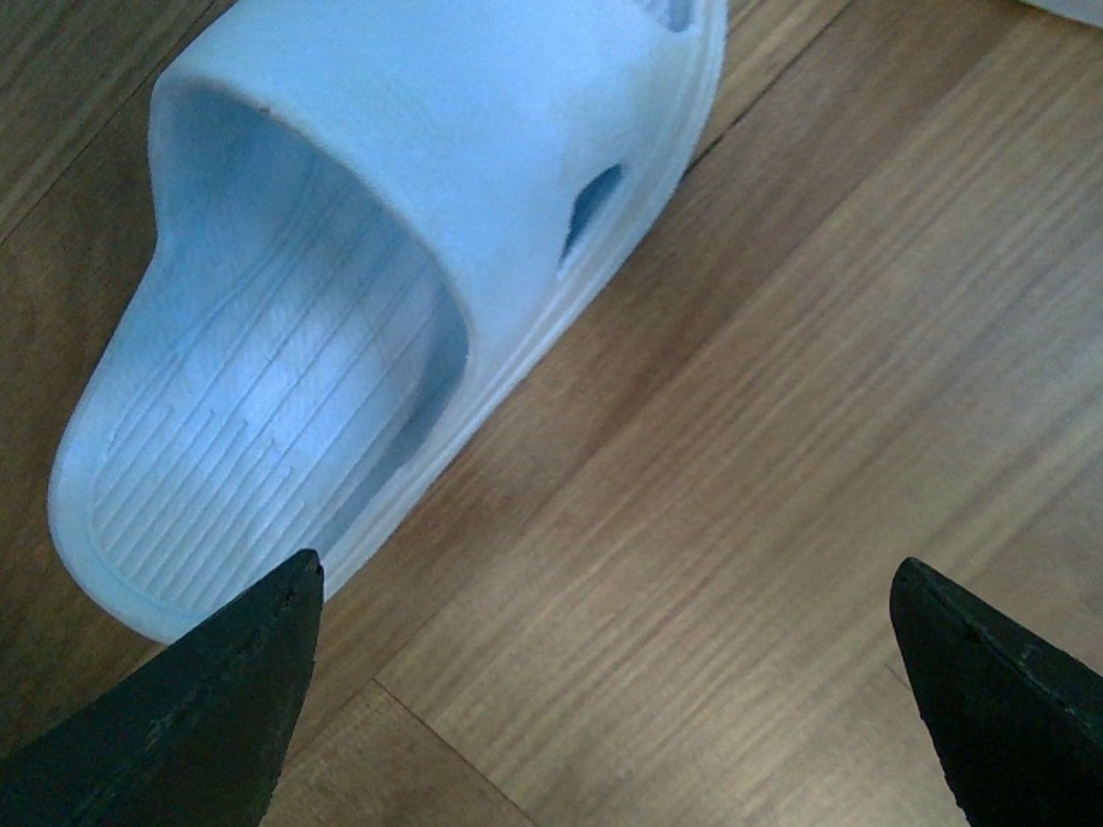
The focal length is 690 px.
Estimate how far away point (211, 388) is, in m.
0.173
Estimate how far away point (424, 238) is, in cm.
11.9
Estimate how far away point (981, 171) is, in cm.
18.3
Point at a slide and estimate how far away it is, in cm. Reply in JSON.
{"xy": [381, 259], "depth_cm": 17.4}
